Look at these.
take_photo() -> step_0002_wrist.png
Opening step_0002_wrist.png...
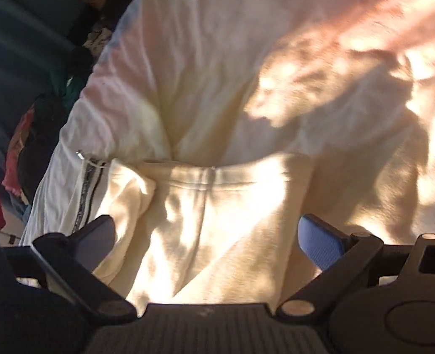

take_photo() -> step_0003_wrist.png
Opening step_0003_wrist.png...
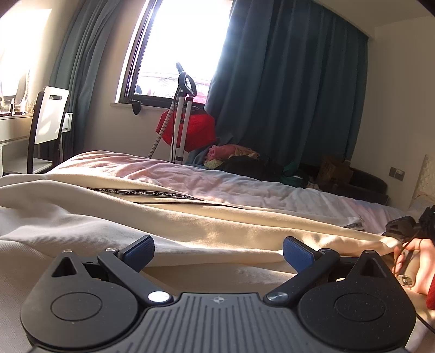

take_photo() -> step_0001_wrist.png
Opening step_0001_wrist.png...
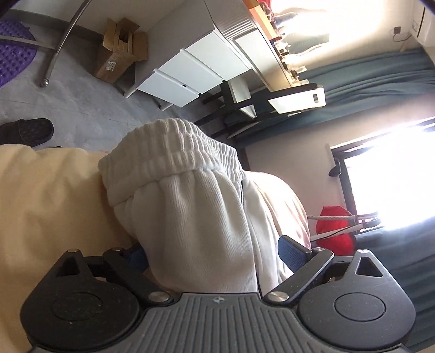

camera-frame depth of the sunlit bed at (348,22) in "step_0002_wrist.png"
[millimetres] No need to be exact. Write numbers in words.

two hundred forty-four millimetres

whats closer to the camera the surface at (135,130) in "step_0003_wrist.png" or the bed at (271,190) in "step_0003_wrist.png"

the bed at (271,190) in "step_0003_wrist.png"

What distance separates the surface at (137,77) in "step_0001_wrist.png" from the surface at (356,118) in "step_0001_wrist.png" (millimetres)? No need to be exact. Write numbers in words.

one thousand seven hundred sixty-five millimetres

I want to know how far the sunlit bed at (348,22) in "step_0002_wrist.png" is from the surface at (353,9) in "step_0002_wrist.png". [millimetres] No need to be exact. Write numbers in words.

sixteen millimetres

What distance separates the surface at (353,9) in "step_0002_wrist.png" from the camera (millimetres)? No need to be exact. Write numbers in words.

two hundred forty-three millimetres

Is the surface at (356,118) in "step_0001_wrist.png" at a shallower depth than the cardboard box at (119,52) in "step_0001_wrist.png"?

nope

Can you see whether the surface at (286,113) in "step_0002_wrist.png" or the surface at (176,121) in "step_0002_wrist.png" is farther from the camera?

the surface at (176,121) in "step_0002_wrist.png"

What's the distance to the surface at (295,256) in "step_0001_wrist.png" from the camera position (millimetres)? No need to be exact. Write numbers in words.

one hundred eighteen millimetres

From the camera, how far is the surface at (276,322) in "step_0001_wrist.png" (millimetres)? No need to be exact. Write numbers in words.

forty-eight millimetres

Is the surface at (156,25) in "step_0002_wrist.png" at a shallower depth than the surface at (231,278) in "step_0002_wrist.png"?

nope

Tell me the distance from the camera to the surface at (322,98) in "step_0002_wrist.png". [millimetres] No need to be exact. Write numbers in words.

two hundred forty-six millimetres

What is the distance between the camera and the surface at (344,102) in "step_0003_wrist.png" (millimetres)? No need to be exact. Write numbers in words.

one thousand six hundred thirty-one millimetres

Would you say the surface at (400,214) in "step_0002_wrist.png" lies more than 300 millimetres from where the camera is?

nope

